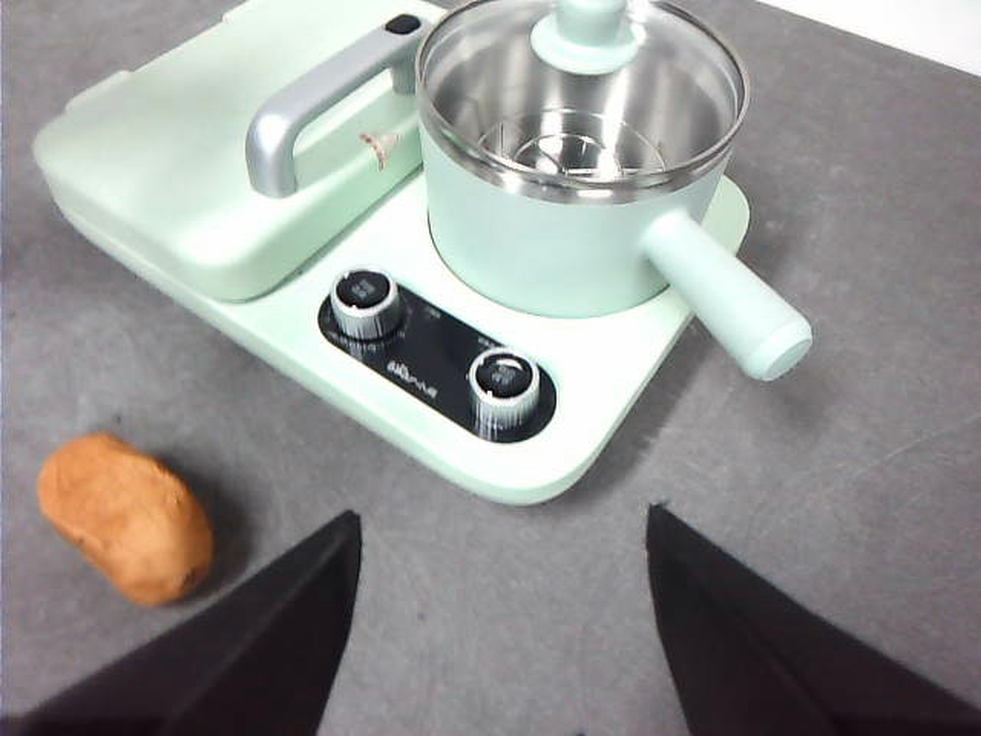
Going from the top of the image toward the bottom, which do you get to later: the steamer or the potato?
The potato.

Splitting the image down the middle, would the left piece hold more or less of the potato than the right piece?
More.

A vertical line sweeps across the photo from left to right. Which does it reach last, the steamer or the potato?
The steamer.

If the photo were rotated 90 degrees clockwise, which would be further left: the potato or the steamer?
The potato.

